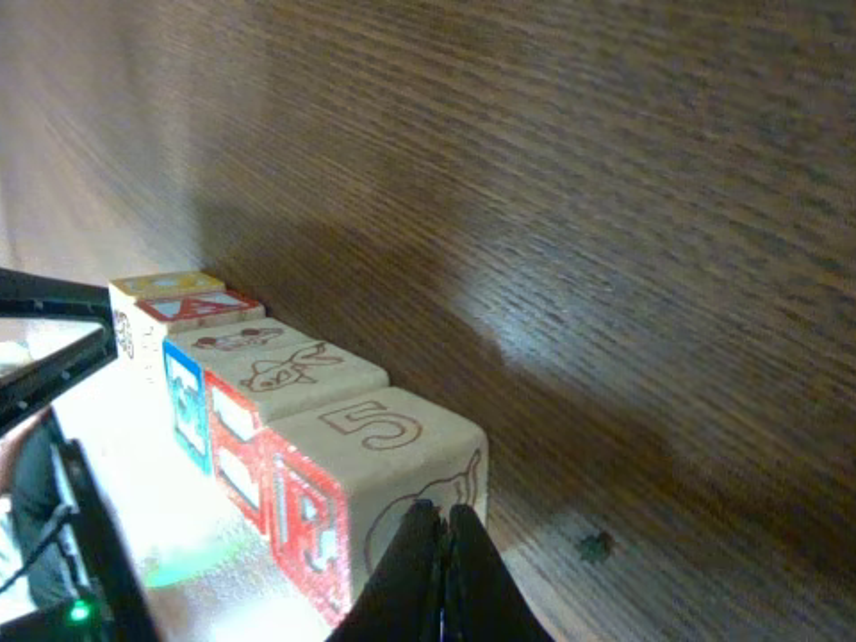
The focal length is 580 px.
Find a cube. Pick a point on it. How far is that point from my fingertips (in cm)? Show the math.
Where the fingertips would meet: pixel (437, 531), depth ≈ 9.5 cm
Cube: pixel (378, 452), depth ≈ 9.8 cm
Ahead = object depth - fingertip depth = 9.8 - 9.5 = 0.3 cm
Right of the fingertips ≈ -1.0 cm
Down from the fingertips ≈ -1.2 cm
Straight-line distance = √(ahead² + right² + down²) = √(0.3² + (-1.0)² + (-1.2)²) = 1.6 cm
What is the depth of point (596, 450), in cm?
8.7
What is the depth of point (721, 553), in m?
0.075
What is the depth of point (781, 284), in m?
0.064
